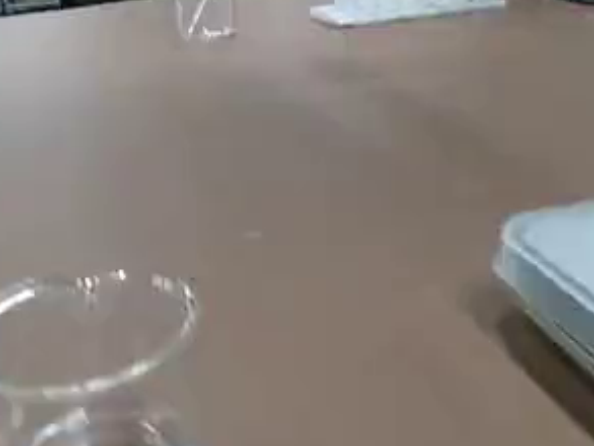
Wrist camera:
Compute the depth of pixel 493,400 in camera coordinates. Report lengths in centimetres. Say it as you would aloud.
Twenty-seven centimetres
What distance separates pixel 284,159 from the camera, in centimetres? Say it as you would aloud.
Fifty-one centimetres
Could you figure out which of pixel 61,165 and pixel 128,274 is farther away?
Pixel 61,165
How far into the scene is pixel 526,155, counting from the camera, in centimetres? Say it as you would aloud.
Forty-nine centimetres
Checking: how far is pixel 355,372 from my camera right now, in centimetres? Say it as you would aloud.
Twenty-nine centimetres
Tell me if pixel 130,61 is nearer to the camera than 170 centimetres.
Yes
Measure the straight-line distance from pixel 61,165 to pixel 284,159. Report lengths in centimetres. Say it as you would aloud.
Fifteen centimetres
